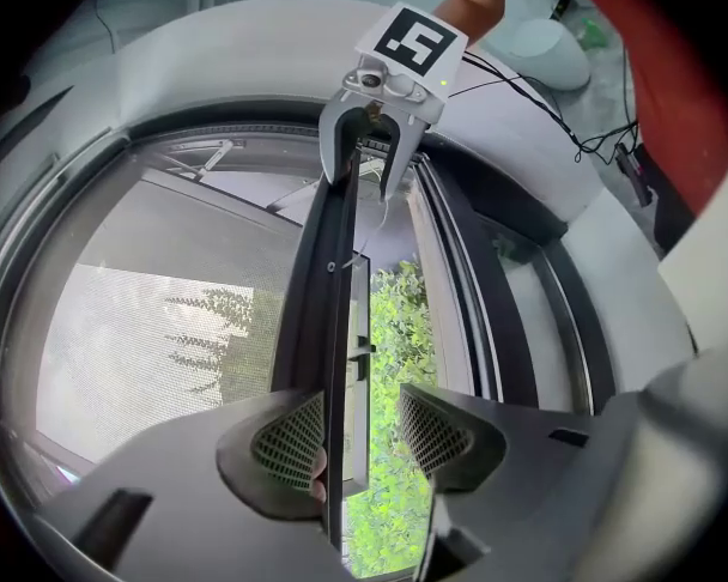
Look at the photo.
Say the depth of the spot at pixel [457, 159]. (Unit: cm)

34.0 cm.

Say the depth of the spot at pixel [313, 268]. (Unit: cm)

12.0 cm.

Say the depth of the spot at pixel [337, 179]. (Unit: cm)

16.3 cm.

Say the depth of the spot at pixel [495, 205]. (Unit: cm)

43.2 cm.

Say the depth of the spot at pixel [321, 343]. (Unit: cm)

10.4 cm.

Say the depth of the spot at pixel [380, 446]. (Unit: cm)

49.4 cm.

